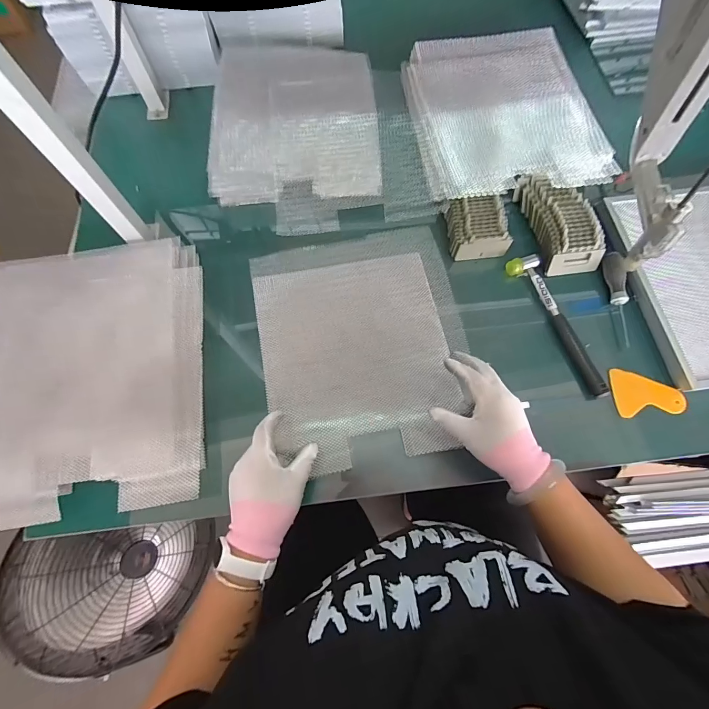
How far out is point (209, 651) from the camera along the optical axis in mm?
336

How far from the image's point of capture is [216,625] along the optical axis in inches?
13.77

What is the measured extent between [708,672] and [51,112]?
0.729 metres

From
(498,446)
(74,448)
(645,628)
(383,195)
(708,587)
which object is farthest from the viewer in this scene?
(708,587)

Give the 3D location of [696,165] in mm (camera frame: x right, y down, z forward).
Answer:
(790, -435, 811)

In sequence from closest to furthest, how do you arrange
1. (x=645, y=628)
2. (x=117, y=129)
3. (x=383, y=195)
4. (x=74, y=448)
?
(x=645, y=628)
(x=74, y=448)
(x=383, y=195)
(x=117, y=129)

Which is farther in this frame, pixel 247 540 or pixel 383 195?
pixel 383 195

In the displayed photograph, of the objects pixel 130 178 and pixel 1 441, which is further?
pixel 130 178

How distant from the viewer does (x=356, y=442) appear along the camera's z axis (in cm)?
75.0

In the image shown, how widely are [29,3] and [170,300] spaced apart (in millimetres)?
535

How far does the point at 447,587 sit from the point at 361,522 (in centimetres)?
45.5

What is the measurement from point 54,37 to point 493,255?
2.671ft

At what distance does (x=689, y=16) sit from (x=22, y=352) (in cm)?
72.7

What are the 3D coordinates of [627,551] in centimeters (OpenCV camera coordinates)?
(28.4, 20.4, 37.1)

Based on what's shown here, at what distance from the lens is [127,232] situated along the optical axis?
537 millimetres

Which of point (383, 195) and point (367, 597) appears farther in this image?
point (383, 195)

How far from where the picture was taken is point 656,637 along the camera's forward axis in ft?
0.777

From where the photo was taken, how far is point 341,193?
0.583 m

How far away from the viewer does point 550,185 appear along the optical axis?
59.0 centimetres

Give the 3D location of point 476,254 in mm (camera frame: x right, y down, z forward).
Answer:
(203, -167, 586)

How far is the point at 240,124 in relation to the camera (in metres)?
0.584

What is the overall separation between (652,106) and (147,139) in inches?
33.47

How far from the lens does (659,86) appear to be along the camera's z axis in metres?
0.205
